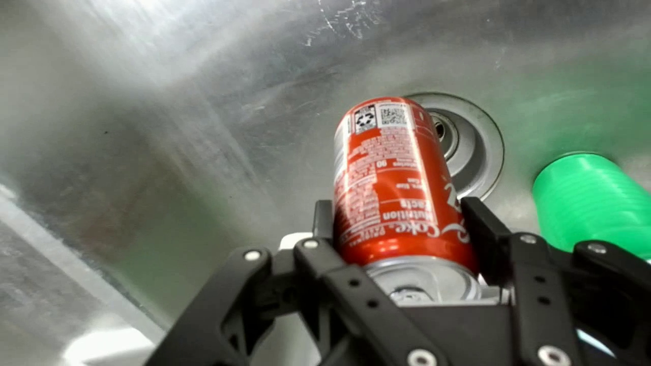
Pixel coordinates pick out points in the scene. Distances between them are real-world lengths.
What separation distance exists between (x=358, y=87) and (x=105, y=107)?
0.163 meters

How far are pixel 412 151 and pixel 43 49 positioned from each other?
0.211m

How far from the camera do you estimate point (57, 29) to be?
22.1cm

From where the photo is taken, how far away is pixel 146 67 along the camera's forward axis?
253 millimetres

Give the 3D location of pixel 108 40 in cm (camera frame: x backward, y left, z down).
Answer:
(-24.1, 14.2, -9.2)

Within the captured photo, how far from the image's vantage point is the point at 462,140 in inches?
10.88

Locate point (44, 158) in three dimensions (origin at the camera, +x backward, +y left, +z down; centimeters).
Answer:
(-19.3, 14.6, -1.3)

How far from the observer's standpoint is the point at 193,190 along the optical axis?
0.279 meters

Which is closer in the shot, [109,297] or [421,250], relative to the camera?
[421,250]

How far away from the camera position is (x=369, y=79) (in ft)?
0.823

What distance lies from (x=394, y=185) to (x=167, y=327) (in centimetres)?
17.2

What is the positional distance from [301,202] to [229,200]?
58 mm

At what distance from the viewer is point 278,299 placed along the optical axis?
4.58 inches

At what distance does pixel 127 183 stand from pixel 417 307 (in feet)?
0.669

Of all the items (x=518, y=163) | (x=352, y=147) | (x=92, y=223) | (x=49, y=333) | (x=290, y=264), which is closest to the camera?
(x=290, y=264)

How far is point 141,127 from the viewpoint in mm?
255

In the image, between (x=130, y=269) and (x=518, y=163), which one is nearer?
(x=130, y=269)

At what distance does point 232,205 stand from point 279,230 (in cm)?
4.7

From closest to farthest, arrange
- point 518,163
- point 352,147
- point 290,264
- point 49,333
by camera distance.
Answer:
point 290,264, point 352,147, point 518,163, point 49,333

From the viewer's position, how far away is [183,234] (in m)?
0.261

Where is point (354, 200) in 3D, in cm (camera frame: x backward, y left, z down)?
(-15.0, -1.1, 0.7)

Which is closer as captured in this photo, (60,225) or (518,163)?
(60,225)

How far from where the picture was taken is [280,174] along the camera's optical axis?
0.297 metres
